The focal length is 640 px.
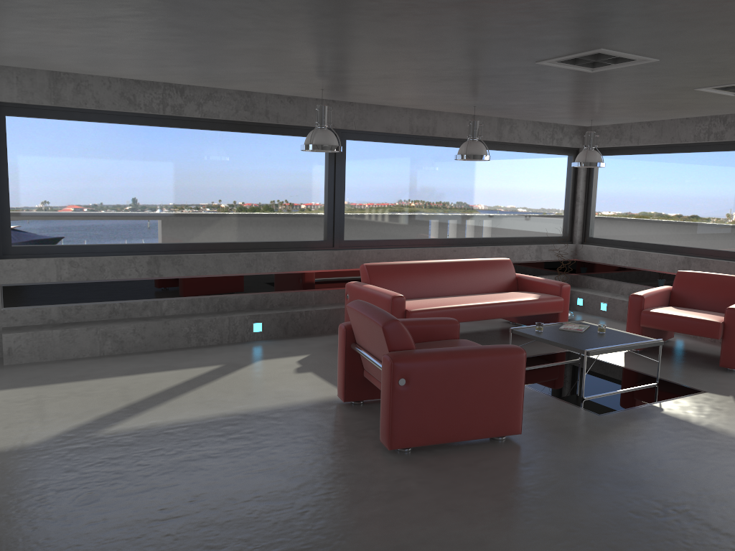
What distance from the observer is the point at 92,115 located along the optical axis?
21.2 feet

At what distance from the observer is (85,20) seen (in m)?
3.60

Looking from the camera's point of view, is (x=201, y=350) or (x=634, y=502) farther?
(x=201, y=350)

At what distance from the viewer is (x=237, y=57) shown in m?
4.50

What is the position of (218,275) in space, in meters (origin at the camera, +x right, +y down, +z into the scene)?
(-1.69, 0.00, 7.24)

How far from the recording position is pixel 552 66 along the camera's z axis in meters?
4.52

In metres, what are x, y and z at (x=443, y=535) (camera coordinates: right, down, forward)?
(0.39, 1.33, 3.25)

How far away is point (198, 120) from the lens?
6970mm

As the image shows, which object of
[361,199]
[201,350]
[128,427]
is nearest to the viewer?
[128,427]

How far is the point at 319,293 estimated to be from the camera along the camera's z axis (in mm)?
7905

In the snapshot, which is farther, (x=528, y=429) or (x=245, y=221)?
(x=245, y=221)

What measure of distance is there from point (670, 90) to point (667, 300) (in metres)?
2.98

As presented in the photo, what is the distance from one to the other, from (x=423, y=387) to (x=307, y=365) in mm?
2296

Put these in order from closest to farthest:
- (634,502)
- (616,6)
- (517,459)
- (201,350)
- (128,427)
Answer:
1. (616,6)
2. (634,502)
3. (517,459)
4. (128,427)
5. (201,350)

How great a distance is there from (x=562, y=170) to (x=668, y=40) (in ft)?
20.8

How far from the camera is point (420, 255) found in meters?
8.59

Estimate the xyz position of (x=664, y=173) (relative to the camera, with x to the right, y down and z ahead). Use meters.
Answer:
(4.14, -1.42, 8.88)

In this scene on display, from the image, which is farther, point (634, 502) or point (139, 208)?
point (139, 208)

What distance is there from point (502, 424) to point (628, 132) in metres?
6.28

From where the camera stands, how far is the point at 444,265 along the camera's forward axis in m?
7.84

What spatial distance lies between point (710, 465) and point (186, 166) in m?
5.69

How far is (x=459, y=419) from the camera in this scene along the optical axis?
431cm

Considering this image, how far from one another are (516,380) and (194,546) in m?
2.38
